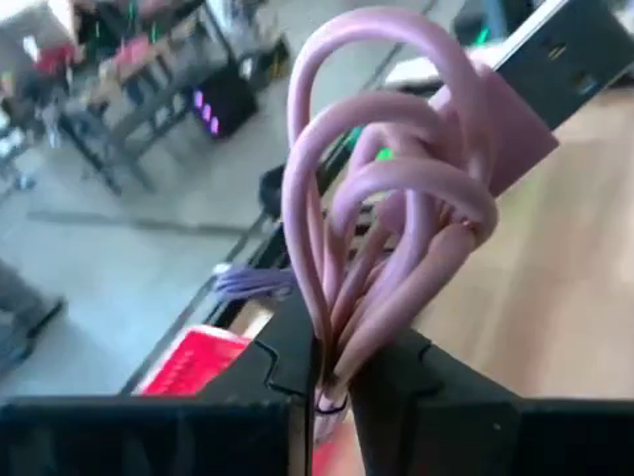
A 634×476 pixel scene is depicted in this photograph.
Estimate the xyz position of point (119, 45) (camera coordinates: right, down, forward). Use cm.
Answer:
(-160.2, -155.6, 336.8)

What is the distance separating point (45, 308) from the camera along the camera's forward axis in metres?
2.614

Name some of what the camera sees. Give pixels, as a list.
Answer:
- pink cable (377, 226)

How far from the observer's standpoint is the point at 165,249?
258.5 cm

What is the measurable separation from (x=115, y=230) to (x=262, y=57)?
2.033 meters

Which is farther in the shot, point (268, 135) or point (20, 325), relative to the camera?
point (268, 135)

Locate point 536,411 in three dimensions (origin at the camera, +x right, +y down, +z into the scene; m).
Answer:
(0.018, 0.014, 0.035)

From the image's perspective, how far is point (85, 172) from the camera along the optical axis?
403.0 centimetres

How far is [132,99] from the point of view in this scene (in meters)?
3.437

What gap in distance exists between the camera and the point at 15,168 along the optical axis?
144.45 inches

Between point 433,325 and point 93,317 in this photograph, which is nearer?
point 433,325

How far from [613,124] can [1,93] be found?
13.791 feet

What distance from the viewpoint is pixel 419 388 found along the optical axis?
61 mm

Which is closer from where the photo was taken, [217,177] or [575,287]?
[575,287]

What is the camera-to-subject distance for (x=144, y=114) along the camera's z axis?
3.435 meters

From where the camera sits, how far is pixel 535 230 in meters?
0.367

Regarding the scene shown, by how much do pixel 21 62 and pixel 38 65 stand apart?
12.2 cm

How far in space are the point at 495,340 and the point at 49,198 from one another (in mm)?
4594
